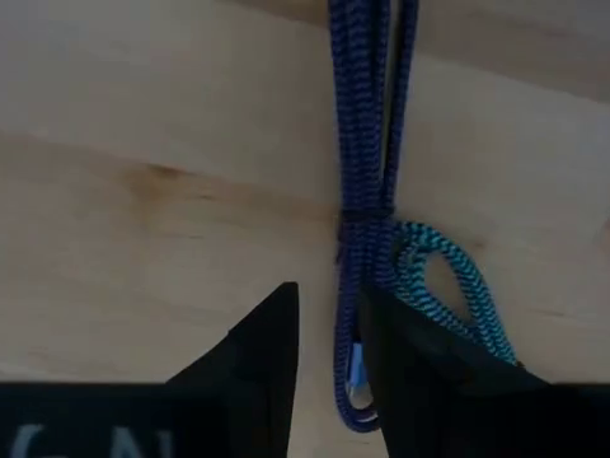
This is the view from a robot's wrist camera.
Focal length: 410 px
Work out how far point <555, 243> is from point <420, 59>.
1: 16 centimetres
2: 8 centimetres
2
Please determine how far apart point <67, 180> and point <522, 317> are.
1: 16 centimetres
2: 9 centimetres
1
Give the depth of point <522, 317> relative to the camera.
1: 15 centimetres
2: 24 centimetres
1
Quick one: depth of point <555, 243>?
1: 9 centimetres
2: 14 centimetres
2
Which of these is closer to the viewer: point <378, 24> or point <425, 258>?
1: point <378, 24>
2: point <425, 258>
1
